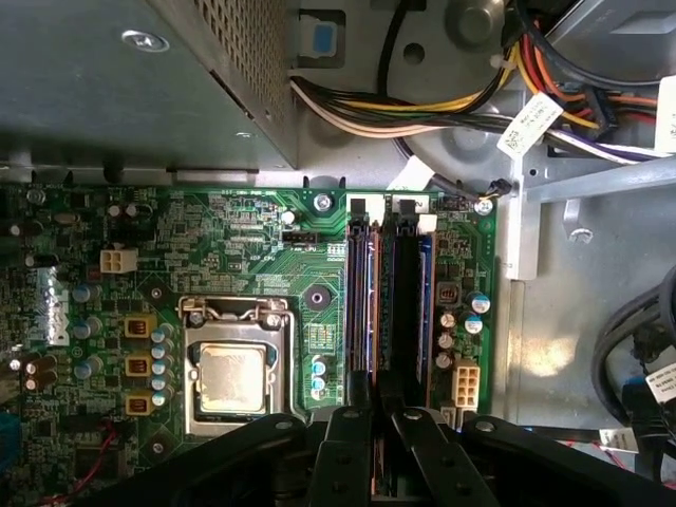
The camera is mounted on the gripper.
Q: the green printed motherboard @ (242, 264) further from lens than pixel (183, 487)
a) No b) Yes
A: b) Yes
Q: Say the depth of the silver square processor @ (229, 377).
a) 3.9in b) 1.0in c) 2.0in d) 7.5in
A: d) 7.5in
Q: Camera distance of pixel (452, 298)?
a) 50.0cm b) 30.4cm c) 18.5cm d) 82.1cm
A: c) 18.5cm
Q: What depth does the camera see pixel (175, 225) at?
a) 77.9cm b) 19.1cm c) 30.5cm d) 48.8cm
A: b) 19.1cm
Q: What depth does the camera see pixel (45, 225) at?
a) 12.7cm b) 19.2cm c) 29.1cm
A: b) 19.2cm
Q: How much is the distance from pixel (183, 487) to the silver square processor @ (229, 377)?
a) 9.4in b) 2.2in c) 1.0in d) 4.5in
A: d) 4.5in
